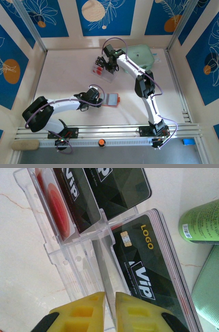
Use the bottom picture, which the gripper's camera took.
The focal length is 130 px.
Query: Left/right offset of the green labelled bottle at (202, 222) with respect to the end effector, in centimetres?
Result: right by 9.7 cm
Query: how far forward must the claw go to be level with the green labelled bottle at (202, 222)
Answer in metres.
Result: roughly 0.071 m
